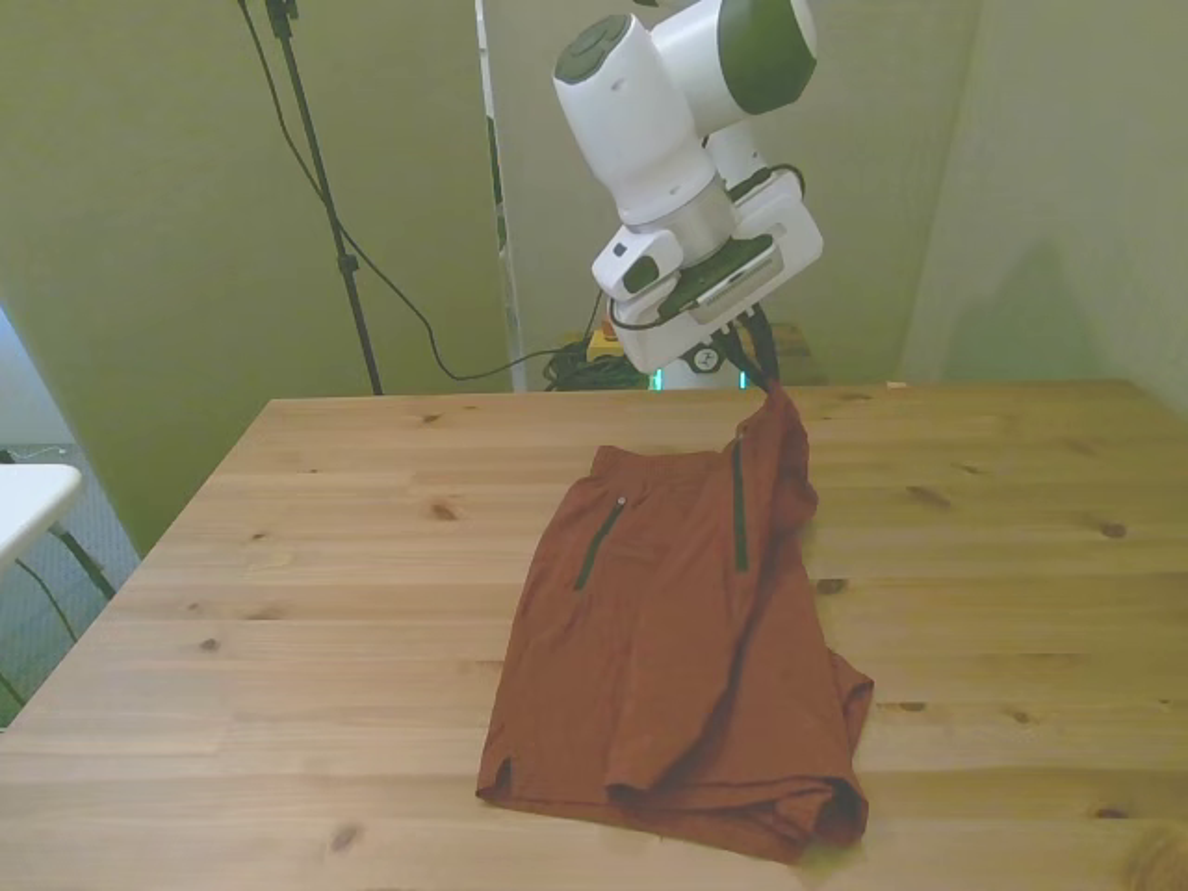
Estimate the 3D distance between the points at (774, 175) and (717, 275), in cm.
9.4
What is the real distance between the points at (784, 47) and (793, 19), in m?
0.019
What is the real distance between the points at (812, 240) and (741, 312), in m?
0.085
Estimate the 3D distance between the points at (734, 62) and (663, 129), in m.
0.079
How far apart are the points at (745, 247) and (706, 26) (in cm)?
17.0
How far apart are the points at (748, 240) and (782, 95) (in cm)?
11.3
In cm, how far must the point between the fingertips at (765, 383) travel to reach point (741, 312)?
8.8
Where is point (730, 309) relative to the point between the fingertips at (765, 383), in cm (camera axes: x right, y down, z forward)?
-4.7, -6.0, -6.9
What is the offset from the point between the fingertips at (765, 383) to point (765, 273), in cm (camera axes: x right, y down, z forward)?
-1.8, -8.9, -7.6
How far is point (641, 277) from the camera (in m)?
0.596
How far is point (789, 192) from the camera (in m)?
0.611
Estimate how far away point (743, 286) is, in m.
0.640
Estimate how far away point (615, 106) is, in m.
0.523
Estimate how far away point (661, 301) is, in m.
0.630
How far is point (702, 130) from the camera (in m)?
0.611
